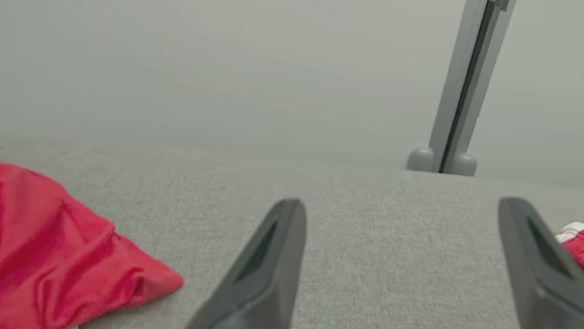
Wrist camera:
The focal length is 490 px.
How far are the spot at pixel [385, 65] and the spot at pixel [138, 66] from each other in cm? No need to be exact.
33
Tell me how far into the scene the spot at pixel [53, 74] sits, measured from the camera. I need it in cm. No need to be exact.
72
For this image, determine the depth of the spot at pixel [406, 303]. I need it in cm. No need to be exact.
26
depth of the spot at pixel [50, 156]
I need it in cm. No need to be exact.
40
